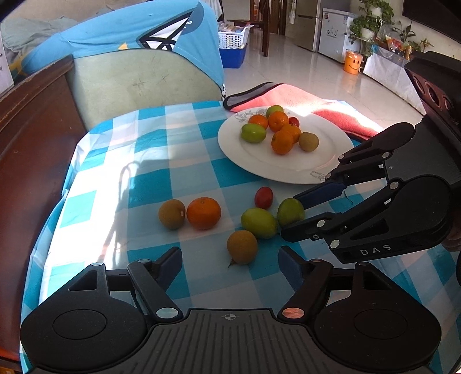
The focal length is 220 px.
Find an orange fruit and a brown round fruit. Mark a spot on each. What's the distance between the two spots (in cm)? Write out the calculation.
Orange fruit: pixel (204, 211), depth ≈ 20.2 cm
Brown round fruit: pixel (172, 212), depth ≈ 20.4 cm
Offset in the image plane ≈ 3.2 cm
Depth offset = 20.4 - 20.2 = 0.2 cm
Distance = √(offset in the image plane² + depth offset²) = √(3.2² + 0.2²) = 3.2 cm
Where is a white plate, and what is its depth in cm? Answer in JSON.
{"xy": [298, 167], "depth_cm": 26.7}
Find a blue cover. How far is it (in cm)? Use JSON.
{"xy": [183, 28], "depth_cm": 29.5}
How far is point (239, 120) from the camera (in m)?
0.335
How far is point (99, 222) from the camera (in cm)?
22.2
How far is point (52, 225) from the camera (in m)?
0.215
